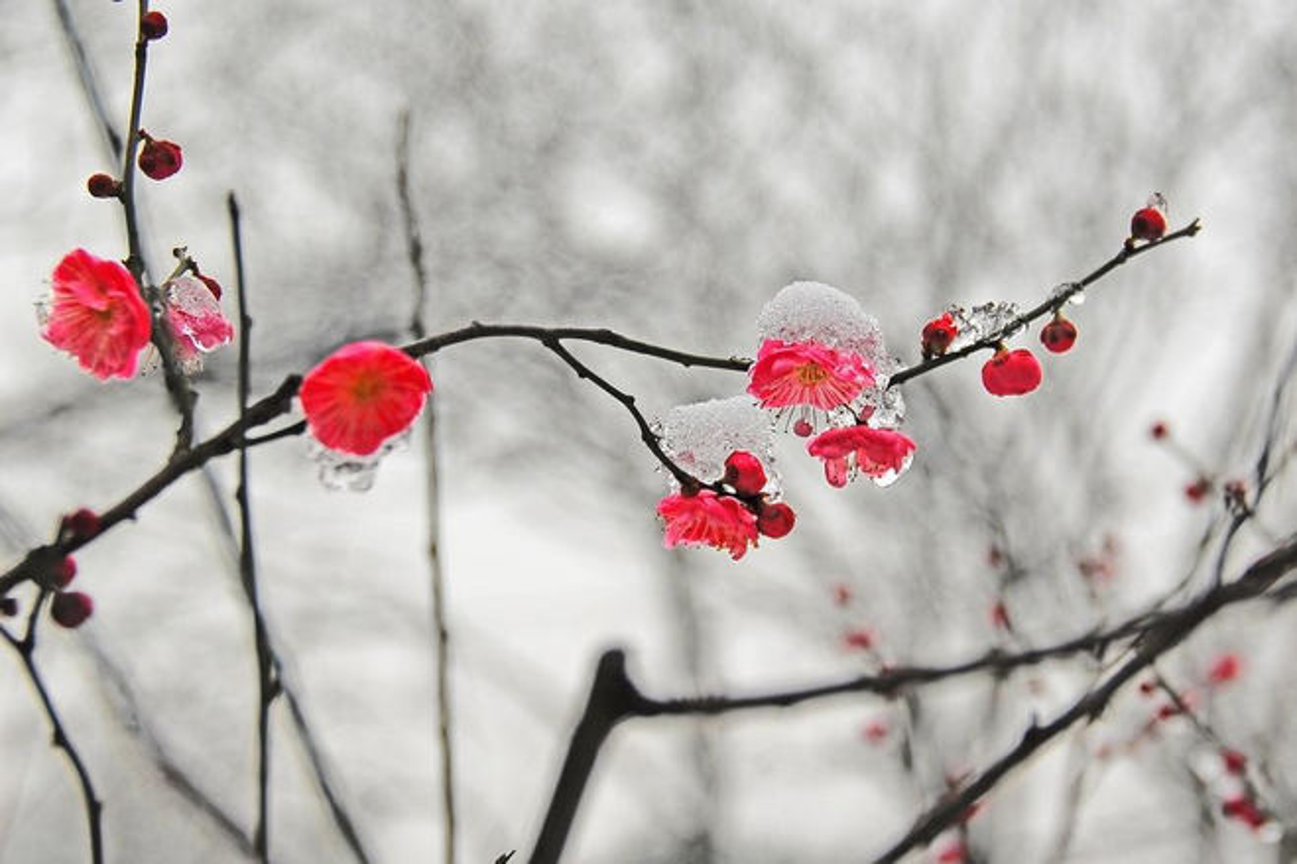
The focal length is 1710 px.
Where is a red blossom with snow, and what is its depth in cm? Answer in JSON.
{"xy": [97, 315], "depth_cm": 31.8}
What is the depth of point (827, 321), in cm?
34.0
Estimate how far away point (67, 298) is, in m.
0.320
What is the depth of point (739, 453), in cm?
34.5
